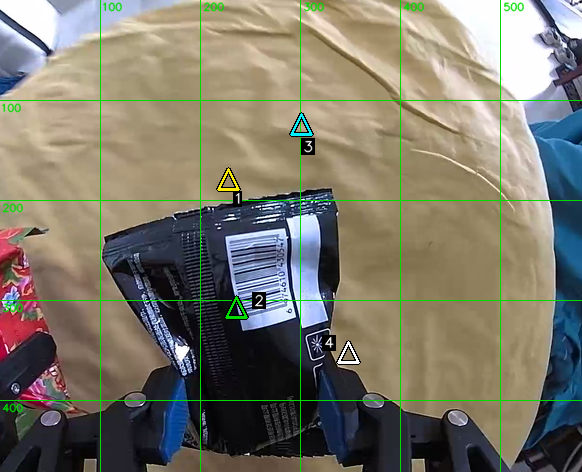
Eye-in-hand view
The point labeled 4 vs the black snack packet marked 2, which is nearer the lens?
The black snack packet marked 2
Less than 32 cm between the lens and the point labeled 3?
Yes
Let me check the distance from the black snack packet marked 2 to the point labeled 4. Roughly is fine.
10 cm
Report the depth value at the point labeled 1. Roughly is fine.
16 cm
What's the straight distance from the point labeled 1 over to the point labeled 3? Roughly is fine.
5 cm
